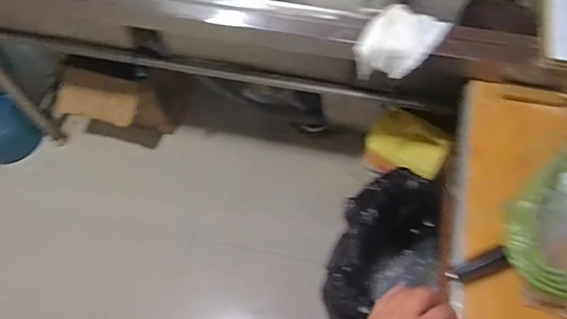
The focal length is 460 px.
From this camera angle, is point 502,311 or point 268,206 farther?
point 268,206

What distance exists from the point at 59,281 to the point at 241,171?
696mm

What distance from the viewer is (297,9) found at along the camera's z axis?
32.42 inches

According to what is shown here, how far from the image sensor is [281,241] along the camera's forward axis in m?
1.481

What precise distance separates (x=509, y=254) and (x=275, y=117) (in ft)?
3.422

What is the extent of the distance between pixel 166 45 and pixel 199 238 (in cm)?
68.9

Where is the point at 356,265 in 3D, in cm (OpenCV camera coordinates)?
(15.0, 21.9, 93.7)

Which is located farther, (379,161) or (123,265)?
(123,265)

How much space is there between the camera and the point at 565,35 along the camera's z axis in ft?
2.835

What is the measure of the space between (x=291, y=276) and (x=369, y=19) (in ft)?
2.954

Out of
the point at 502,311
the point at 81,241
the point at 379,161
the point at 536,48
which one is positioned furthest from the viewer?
the point at 81,241

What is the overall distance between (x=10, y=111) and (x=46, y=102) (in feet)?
0.368

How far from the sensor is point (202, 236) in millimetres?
1503

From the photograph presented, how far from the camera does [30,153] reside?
1582mm

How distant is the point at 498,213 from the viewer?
675mm

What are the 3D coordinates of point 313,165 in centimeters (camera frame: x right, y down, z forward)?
(10.4, 2.0, 155.4)

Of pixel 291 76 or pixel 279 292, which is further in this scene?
pixel 279 292

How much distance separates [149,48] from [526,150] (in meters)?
0.803

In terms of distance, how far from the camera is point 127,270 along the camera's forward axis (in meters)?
1.502

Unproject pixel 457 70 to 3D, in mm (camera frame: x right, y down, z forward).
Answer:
(301, -152, 791)

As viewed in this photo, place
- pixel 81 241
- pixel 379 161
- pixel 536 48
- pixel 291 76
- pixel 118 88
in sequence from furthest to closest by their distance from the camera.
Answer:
pixel 81 241
pixel 118 88
pixel 379 161
pixel 291 76
pixel 536 48

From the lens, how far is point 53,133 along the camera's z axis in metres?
1.564

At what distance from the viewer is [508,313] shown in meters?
0.600
